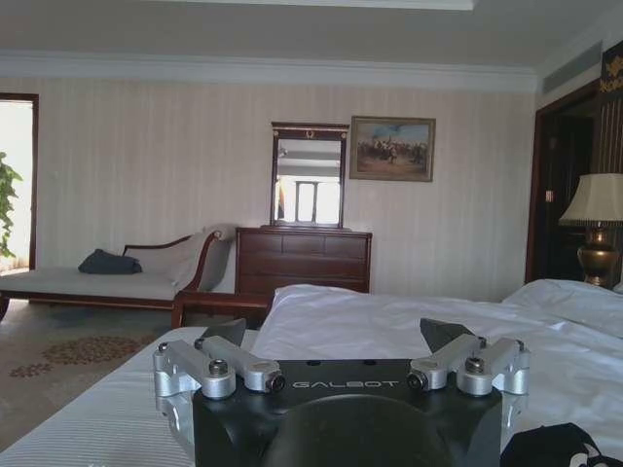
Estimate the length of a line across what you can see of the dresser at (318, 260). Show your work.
True size ≈ 113.5 cm
Endpoints: (237, 259), (369, 262)
Apparent size = √((369 − 237)² + (262 − 259)²) = 132 px
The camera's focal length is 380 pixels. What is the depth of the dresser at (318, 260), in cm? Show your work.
Distance from the camera = focal length × true size / apparent size = 380 × 113.5 / 132 = 326.7 cm
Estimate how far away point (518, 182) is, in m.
3.70
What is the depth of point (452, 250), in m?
3.74
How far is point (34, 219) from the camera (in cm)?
381.2
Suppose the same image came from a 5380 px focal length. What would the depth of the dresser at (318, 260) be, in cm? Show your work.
Distance from the camera = focal length × true size / apparent size = 5380 × 113.5 / 132 = 4626.0 cm
